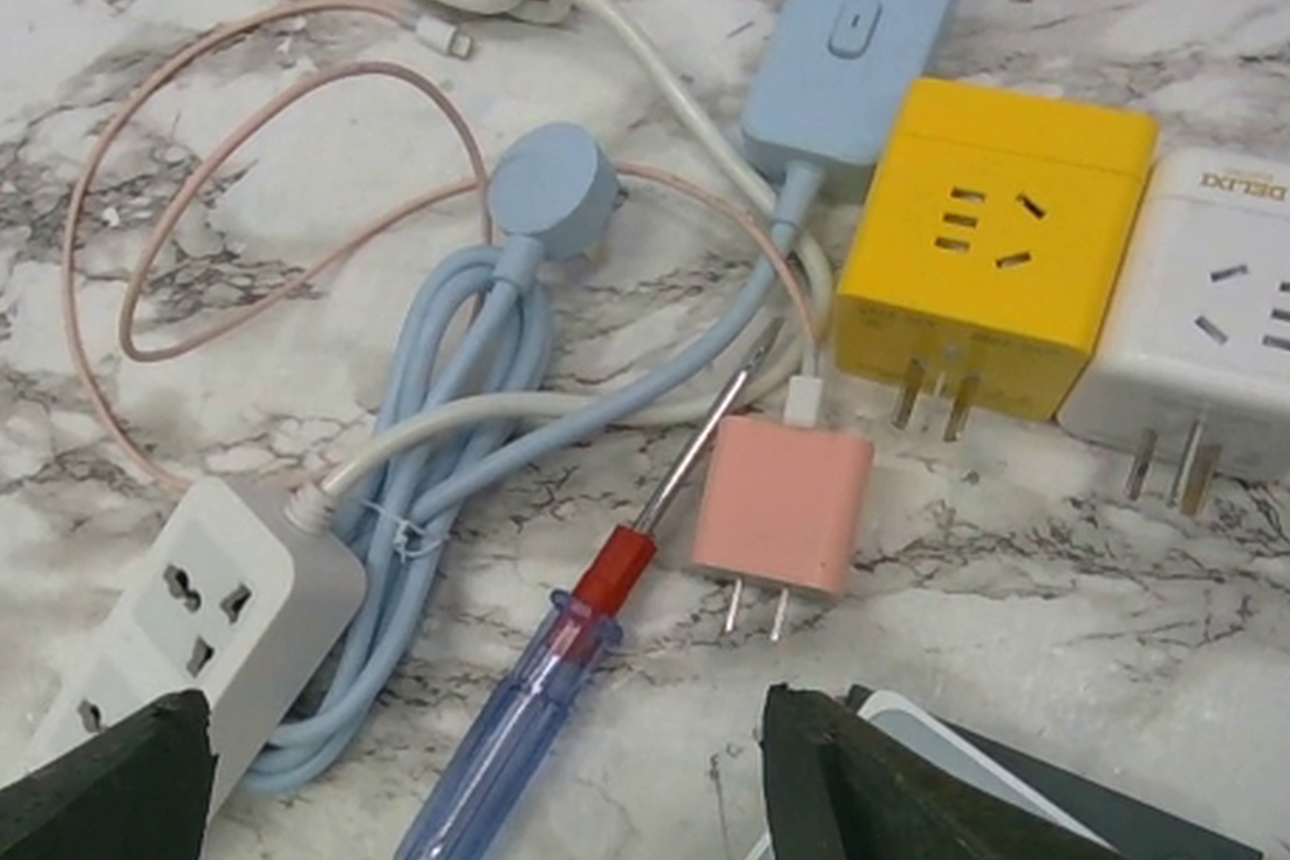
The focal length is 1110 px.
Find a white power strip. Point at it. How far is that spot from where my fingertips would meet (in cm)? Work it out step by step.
Where the fingertips would meet: pixel (491, 719), depth ≈ 14.9 cm
White power strip: pixel (239, 601), depth ≈ 30.1 cm
Forward = object depth − fingertip depth = 30.1 − 14.9 = 15.2 cm
Right of the fingertips ≈ -7.4 cm
Down from the fingertips ≈ -1.2 cm
Straight-line distance = √(forward² + right² + down²) = √(15.2² + (-7.4)² + (-1.2)²) = 16.9 cm
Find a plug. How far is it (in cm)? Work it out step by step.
Position in the image: (1265, 270)
Edges: (1186, 507), (1289, 166)
Size in the image = √((1289 − 1186)² + (507 − 166)²) = 356 px
Physical size ≈ 8.0 cm
Depth = focal length × physical size ÷ size in the image = 1110 × 8.0 ÷ 356 = 24.9 cm
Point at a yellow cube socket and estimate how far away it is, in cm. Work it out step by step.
Position in the image: (1000, 205)
Edges: (944, 391), (1034, 97)
Size in the image = √((1034 − 944)² + (391 − 97)²) = 307 px
Physical size ≈ 7.4 cm
Depth = focal length × physical size ÷ size in the image = 1110 × 7.4 ÷ 307 = 26.8 cm
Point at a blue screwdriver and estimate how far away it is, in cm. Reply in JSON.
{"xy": [454, 833], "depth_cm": 31.1}
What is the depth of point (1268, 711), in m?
0.279
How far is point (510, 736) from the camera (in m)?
0.311
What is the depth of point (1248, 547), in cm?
28.6
